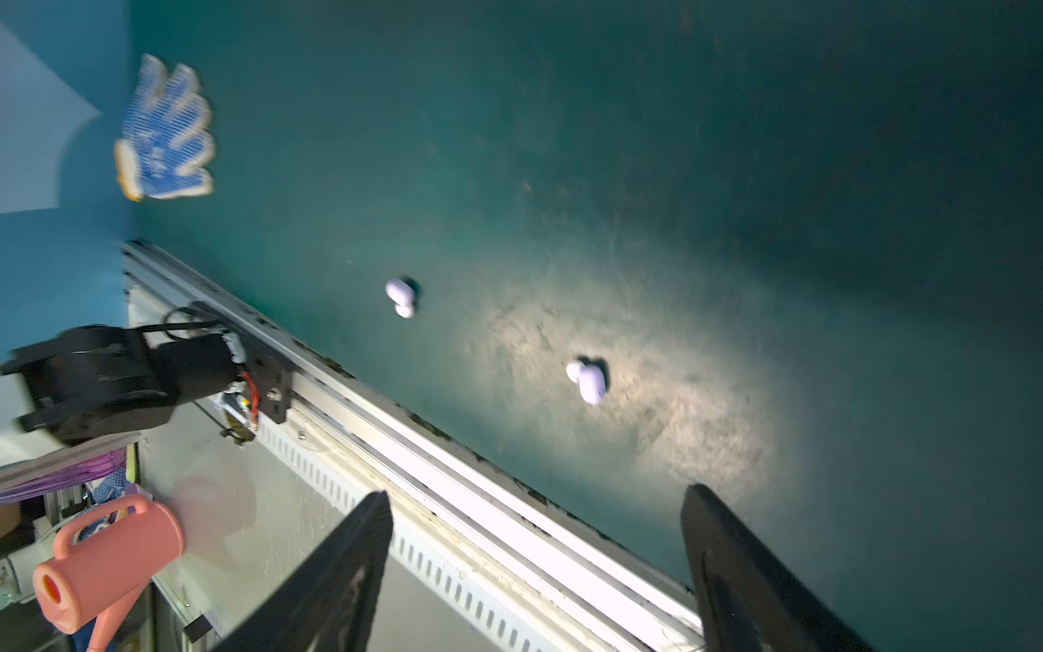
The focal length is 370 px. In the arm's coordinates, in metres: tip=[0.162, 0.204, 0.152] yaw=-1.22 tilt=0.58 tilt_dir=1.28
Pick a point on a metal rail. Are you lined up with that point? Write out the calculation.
Metal rail: pixel (452, 452)
Where the gripper would land: (632, 358)
Error right in the image ~ -0.140 m
Error up in the image ~ -0.092 m
Image right, in the arm's axes = (cos(yaw), sin(yaw)) = (cos(-1.22), sin(-1.22)) = (0.344, -0.939)
Image up, in the arm's axes = (-sin(yaw), cos(yaw)) = (0.939, 0.344)
Move = error right * image right + error up * image up = -0.140 * (0.344, -0.939) + (-0.092) * (0.939, 0.344) = (-0.135, 0.100) m
Target = tip + move = (0.162, 0.204) + (-0.135, 0.100) = (0.027, 0.304) m
Length of the move = sqrt((-0.135)**2 + 0.100**2) = 0.168 m
Lined up (within 0.02 m)? 0.168 >= 0.02, so no
